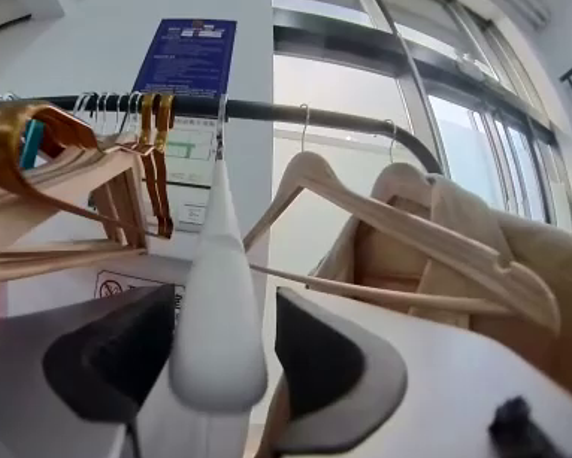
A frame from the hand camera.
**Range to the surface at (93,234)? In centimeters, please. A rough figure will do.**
44 cm

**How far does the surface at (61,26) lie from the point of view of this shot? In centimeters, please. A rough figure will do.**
42 cm

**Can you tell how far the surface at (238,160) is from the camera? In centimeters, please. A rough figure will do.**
57 cm

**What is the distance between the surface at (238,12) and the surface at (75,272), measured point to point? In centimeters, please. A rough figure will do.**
110 cm

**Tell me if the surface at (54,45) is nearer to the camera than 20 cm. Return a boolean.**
False

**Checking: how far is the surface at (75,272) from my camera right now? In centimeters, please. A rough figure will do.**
44 cm

